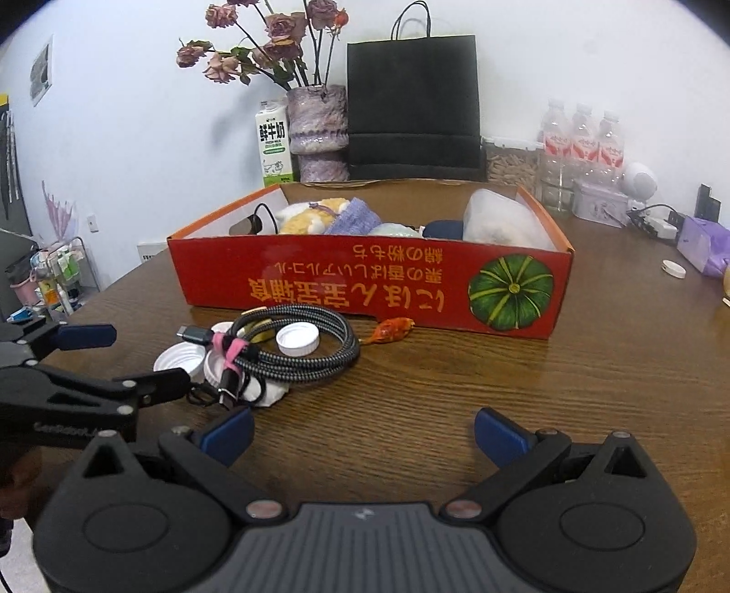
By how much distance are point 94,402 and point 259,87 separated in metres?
0.861

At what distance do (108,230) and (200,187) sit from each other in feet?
2.239

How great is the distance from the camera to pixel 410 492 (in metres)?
0.142

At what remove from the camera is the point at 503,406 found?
0.180 m

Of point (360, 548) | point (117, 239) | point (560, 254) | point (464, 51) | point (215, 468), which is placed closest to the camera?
point (360, 548)

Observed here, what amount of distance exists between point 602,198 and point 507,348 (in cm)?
47.3

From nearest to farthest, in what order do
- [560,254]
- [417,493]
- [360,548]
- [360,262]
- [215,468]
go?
[360,548]
[215,468]
[417,493]
[560,254]
[360,262]

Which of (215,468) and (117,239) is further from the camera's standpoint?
(117,239)

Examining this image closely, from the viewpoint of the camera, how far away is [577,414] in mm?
167

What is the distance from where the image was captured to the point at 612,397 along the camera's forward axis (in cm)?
17.3

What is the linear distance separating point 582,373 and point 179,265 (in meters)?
0.335

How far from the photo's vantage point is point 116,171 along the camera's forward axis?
94.3 cm

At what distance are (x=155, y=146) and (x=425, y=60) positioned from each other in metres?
0.897

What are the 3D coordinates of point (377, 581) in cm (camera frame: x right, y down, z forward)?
(0.2, 3.6, 3.9)

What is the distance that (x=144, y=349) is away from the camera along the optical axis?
249 millimetres

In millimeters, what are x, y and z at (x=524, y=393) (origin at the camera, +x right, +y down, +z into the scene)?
(95, 39, 186)

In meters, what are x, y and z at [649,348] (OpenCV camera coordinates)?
(0.230, 0.016, 0.204)

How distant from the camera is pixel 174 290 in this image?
1.120 ft

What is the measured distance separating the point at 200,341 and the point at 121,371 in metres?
0.110

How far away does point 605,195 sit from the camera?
0.458 m

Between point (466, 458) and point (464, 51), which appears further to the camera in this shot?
point (464, 51)

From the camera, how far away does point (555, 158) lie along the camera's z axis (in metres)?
0.492

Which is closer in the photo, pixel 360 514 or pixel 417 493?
pixel 360 514
